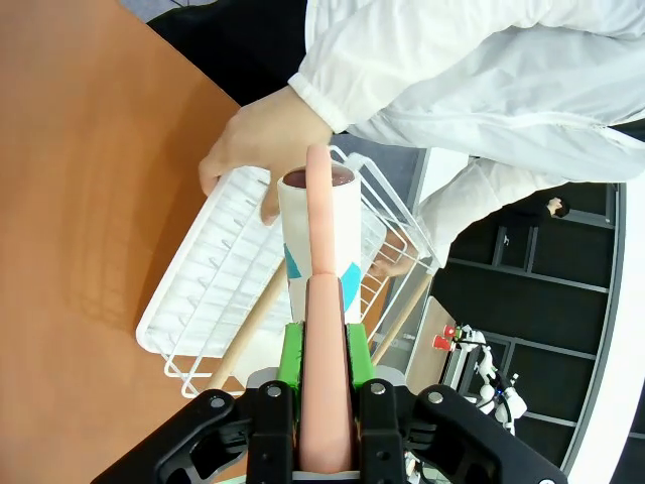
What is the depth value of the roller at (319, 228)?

Close to 15.5cm.

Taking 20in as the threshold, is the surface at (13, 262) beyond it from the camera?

No

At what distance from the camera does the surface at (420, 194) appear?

Looks like 112.3cm.

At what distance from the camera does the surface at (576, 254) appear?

It's roughly 370.9cm from the lens.

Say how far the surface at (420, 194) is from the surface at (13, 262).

That's roughly 107.2cm.

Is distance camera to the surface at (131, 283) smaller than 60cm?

Yes

